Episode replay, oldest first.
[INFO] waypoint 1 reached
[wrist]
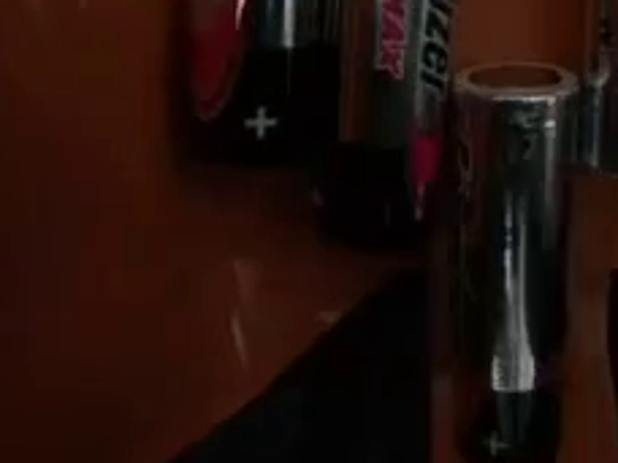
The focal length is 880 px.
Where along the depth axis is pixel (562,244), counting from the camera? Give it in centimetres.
about 10.0 cm
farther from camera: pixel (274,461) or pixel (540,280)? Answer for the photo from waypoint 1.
pixel (540,280)
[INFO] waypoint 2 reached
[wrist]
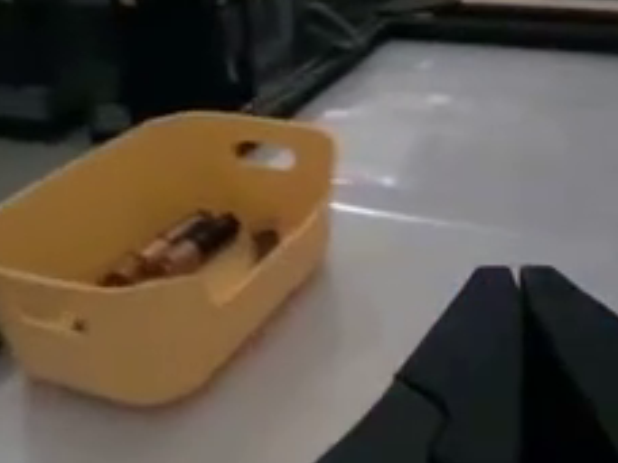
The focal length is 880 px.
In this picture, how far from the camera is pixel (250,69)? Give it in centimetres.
about 266.7 cm
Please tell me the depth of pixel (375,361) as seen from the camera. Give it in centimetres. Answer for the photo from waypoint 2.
about 35.4 cm
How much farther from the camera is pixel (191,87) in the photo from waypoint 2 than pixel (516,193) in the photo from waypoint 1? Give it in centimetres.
247.5 cm
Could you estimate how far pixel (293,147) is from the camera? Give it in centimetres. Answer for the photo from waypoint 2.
about 41.6 cm
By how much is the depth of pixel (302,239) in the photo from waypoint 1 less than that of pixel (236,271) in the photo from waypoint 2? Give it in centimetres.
30.1 cm
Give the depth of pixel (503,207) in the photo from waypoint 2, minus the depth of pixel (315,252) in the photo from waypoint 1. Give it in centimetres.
34.3 cm
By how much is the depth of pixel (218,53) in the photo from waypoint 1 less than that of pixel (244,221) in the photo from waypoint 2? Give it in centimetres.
35.0 cm
